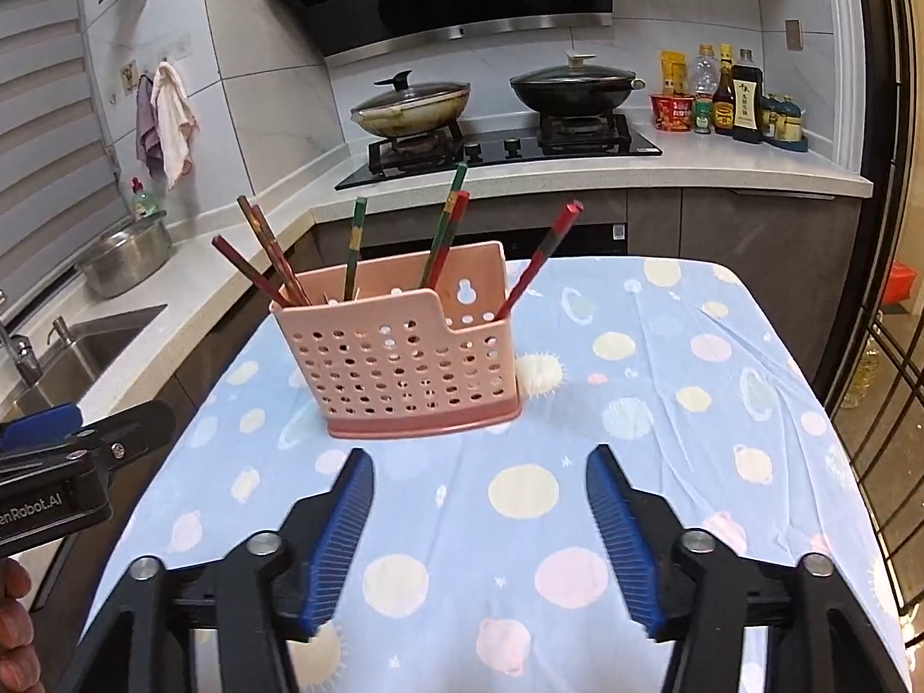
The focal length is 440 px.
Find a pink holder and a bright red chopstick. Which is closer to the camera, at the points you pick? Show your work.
Pink holder: at (404, 359), depth ~ 33.7 cm
Bright red chopstick: at (573, 210), depth ~ 24.0 cm
Compare the depths: 24.0 < 33.7
Closer to the camera: bright red chopstick
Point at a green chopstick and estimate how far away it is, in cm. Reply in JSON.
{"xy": [349, 273], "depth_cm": 30.3}
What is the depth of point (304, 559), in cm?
7.0
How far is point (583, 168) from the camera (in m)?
0.80
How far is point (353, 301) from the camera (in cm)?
32.6
